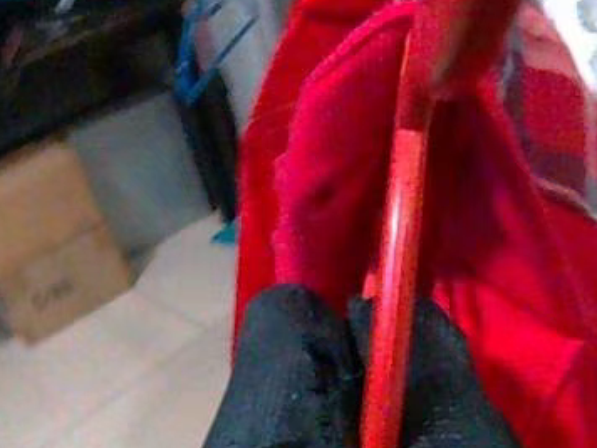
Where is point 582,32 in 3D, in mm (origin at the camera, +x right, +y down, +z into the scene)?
(178, -119, 425)

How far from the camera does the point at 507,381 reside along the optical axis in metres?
0.106

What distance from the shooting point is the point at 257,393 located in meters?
0.065

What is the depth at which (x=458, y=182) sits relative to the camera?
106 millimetres

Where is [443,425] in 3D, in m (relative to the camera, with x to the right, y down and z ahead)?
(0.014, 0.019, 0.063)

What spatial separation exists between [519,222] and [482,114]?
2.0 centimetres

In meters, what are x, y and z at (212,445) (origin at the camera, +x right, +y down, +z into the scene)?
(-0.008, 0.021, 0.062)

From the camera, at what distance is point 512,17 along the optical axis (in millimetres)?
63

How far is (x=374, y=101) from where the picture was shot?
9.9cm

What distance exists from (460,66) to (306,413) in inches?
1.43

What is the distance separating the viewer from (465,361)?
74mm

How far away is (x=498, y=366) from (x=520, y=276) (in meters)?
0.015

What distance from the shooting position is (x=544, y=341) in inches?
4.25

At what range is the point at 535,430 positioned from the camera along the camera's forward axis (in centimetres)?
10.1

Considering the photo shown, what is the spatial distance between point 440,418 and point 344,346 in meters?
0.014

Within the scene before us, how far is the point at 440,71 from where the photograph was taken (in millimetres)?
70
